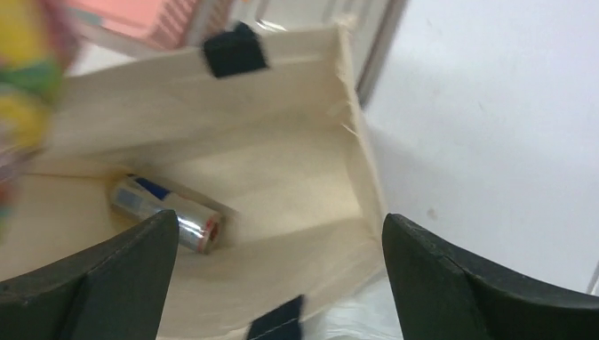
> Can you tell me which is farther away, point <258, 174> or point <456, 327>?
point <258, 174>
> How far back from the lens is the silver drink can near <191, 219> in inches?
~17.2 inches
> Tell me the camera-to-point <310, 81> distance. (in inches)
~10.4 inches
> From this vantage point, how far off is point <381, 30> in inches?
~19.2 inches
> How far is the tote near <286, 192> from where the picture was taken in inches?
~18.9 inches
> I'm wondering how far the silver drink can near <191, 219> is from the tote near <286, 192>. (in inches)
~4.7 inches
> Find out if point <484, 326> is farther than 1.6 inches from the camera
yep
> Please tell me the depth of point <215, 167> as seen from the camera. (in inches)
~19.4 inches
